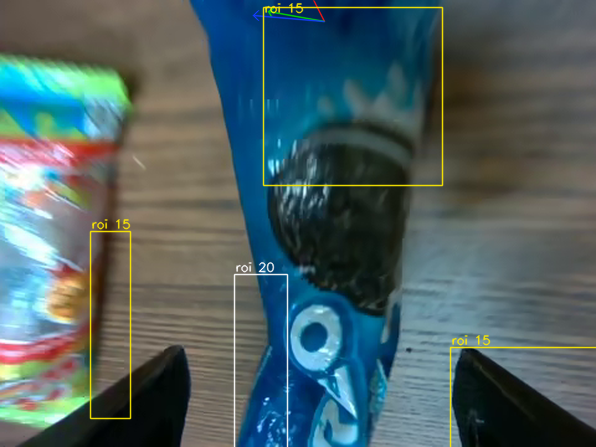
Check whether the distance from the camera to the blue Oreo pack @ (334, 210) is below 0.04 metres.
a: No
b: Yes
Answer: a
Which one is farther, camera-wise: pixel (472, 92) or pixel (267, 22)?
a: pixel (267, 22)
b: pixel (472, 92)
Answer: b
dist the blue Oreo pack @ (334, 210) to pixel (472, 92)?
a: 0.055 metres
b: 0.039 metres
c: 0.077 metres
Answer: a
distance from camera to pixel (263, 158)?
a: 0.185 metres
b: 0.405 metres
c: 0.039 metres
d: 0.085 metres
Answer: d
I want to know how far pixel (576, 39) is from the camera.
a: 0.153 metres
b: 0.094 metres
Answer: b
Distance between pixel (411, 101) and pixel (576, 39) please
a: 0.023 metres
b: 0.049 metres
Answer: b
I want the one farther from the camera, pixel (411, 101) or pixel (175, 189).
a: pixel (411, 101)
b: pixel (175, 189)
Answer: b
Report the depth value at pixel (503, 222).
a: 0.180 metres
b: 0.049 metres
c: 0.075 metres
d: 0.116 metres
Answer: d
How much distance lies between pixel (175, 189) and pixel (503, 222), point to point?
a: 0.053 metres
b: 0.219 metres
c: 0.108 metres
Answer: c
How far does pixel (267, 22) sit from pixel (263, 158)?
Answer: 0.026 metres.
